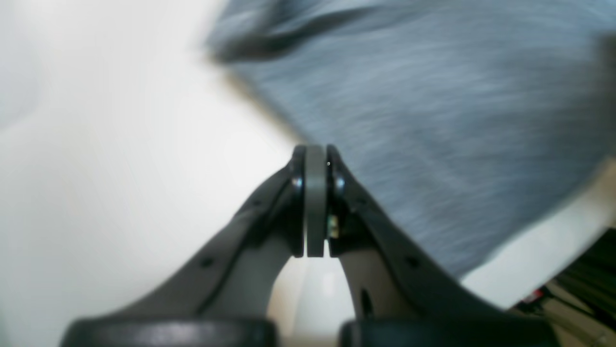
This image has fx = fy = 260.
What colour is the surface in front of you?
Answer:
The surface is white.
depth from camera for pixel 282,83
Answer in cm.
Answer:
18.6
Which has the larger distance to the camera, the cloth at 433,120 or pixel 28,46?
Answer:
pixel 28,46
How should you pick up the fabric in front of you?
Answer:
Pinch an edge and lift gently.
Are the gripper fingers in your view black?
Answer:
Yes, the gripper fingers are black.
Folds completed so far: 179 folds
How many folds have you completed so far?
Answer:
179 folds
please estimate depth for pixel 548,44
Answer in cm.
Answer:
16.0
